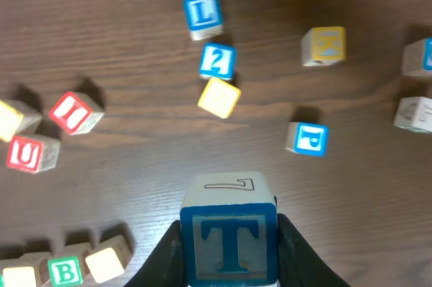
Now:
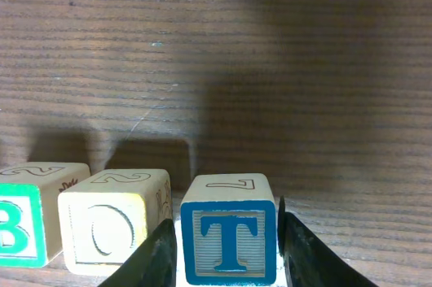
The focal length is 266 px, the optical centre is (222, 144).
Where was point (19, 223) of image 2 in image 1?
[71, 270]
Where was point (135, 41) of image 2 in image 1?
[101, 194]
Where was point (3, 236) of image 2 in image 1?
[66, 275]
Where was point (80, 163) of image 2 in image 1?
[86, 242]
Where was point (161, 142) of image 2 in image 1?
[117, 229]
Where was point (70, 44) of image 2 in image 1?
[76, 199]
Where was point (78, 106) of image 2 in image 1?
[82, 221]
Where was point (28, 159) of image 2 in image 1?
[64, 245]
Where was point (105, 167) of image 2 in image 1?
[97, 242]
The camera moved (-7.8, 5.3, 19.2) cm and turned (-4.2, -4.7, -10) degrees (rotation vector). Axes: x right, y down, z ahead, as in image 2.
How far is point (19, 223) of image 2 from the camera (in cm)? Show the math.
Same point in image 1: (71, 270)
Lens distortion: small
Corrected for the turn = (71, 270) rotated by (4.2, 4.7, 10) degrees = (86, 218)
Disparity in x = 86 - 19 = 67 px
Pixels from centre = 86 - 222 = -136 px
Depth = (focal length × move right - pixels from centre × move ahead) / disparity = (266 × (-7.8) - (-136) × 19.2) / 67 = (-2074.8 - (-2611.2)) / 67 = 536.4 / 67 = 8.0 cm
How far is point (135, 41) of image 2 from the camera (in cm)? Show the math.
Same point in image 1: (101, 194)
Lens distortion: small
Corrected for the turn = (101, 194) rotated by (4.2, 4.7, 10) degrees = (122, 154)
Disparity in y = 154 - 41 = 113 px
Pixels from centre = 154 - 144 = 10 px
Depth = (focal length × move down - pixels from centre × move ahead) / disparity = (266 × 5.3 - 10 × 19.2) / 113 = (1409.8 - 192) / 113 = 1217.8 / 113 = 10.8 cm
